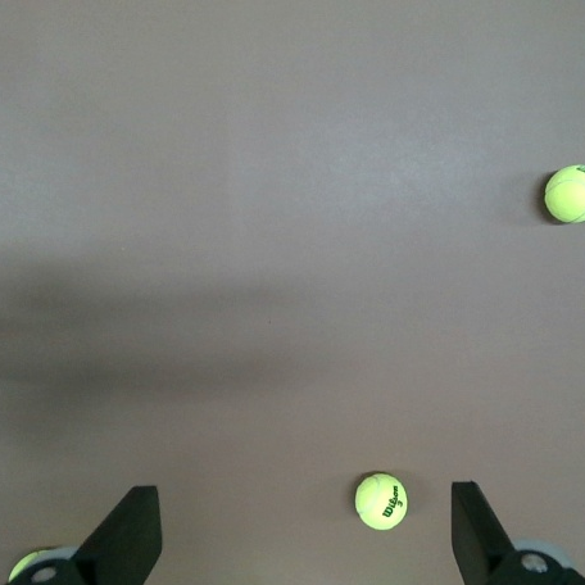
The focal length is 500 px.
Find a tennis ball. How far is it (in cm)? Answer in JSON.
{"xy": [576, 189], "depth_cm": 55.6}
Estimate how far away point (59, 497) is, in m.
0.66
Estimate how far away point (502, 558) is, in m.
0.11
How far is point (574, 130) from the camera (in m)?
0.60
